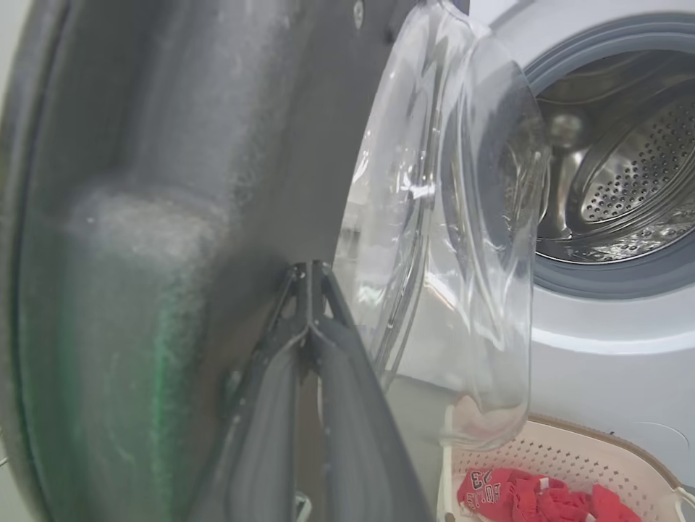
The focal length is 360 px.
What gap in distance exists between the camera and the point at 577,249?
1.776 ft

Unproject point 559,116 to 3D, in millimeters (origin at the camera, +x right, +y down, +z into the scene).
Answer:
(269, -185, 468)

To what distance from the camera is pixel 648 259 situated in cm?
51.4

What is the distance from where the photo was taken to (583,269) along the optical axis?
541 millimetres

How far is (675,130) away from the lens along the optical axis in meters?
0.432

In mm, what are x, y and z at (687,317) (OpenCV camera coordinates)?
(457, 77, 502)

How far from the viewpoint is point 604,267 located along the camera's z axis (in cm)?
53.4

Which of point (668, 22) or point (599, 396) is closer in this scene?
point (668, 22)

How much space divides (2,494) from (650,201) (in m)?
1.062

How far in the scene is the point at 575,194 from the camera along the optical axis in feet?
1.691

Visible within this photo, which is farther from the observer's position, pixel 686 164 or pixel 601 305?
pixel 601 305

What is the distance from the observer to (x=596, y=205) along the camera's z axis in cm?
51.1

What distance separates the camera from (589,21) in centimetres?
39.3

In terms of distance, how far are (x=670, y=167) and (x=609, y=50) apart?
6.78 inches

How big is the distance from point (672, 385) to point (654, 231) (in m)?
0.228

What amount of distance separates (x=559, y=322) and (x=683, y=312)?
0.490ft

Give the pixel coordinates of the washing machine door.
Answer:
(145, 180)

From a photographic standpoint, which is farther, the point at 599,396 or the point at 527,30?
the point at 599,396
